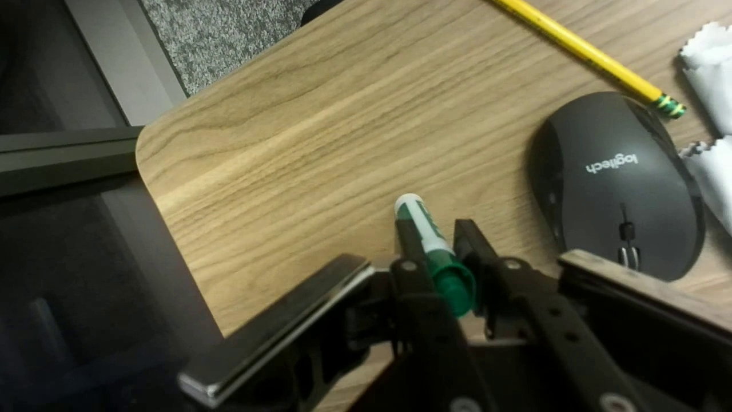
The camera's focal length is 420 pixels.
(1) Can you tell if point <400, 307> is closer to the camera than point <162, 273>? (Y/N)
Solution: Y
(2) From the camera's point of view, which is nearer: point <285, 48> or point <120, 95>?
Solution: point <285, 48>
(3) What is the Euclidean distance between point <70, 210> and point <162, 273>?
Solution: 23.5 cm
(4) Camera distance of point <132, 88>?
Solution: 109.7 cm
